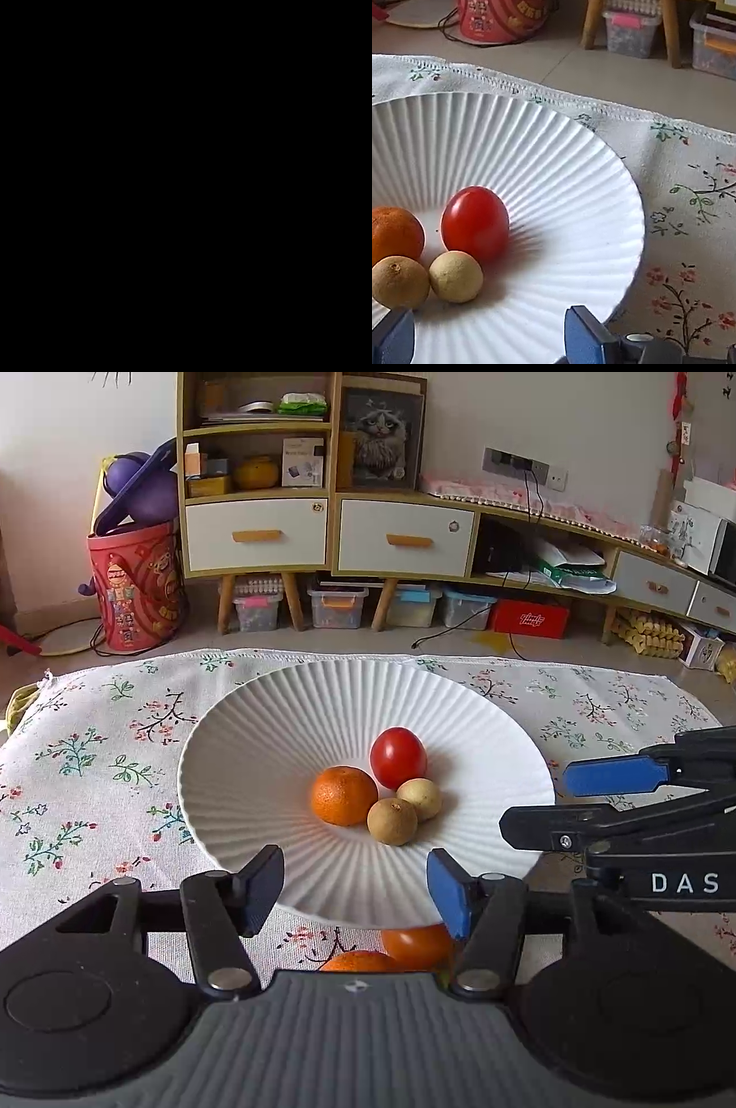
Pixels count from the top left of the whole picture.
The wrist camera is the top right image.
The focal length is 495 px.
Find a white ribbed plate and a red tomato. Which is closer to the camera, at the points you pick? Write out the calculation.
White ribbed plate: at (560, 176), depth: about 26.4 cm
Red tomato: at (475, 223), depth: about 23.3 cm
Comparison: 23.3 < 26.4
Closer: red tomato
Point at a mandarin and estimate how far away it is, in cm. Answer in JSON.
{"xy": [387, 236], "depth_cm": 23.1}
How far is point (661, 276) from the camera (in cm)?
24.3
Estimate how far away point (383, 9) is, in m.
1.471
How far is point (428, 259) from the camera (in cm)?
25.6
